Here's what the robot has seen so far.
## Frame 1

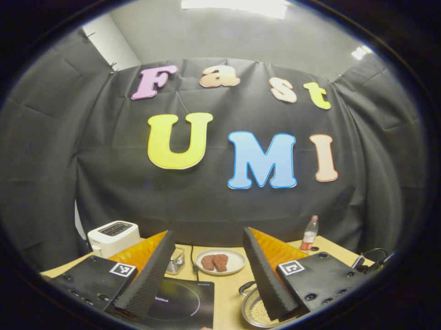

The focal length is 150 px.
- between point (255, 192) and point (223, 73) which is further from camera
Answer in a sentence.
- Point (223, 73) is further away.
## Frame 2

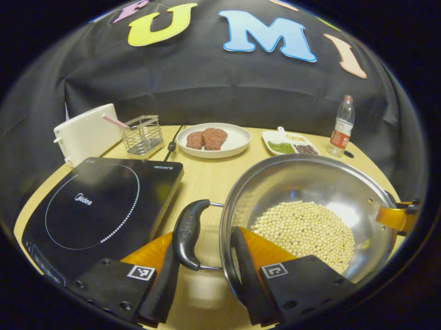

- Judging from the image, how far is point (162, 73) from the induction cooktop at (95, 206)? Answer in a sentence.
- They're about 54.7 cm apart.
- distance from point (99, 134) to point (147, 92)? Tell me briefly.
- Somewhere around 27.1 cm.
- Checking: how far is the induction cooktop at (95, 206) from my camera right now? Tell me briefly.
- Approximately 14.7 cm.
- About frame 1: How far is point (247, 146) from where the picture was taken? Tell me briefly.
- 72.2 cm from the camera.
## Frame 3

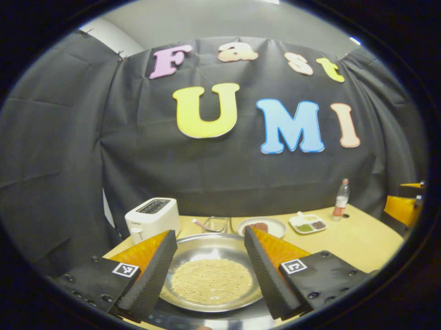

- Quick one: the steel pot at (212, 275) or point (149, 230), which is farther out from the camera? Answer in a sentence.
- Point (149, 230) is further.
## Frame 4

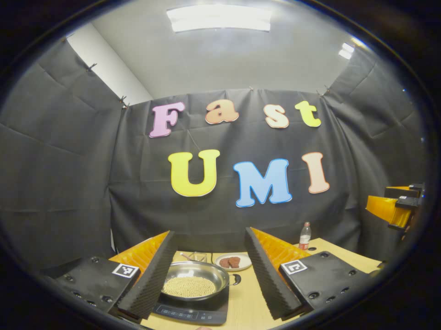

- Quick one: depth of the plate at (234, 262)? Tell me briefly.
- Somewhere near 62.1 cm.
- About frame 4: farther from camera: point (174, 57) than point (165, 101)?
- Yes
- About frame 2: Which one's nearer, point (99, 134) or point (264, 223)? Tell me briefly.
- Point (264, 223).
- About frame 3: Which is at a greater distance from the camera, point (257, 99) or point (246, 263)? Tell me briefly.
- Farther: point (257, 99)
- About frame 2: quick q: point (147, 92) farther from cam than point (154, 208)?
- Yes
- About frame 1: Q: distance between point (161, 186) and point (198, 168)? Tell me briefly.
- Roughly 20.9 cm in a straight line.
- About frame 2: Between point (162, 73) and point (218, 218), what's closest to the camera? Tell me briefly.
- Going with point (218, 218).
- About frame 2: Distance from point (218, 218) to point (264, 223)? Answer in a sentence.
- That's roughly 7.2 cm.
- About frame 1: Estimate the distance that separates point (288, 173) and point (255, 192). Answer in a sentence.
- It comes to 21.0 cm.
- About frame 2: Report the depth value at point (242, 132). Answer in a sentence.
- The depth is 44.0 cm.
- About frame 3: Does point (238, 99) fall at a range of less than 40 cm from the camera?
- No
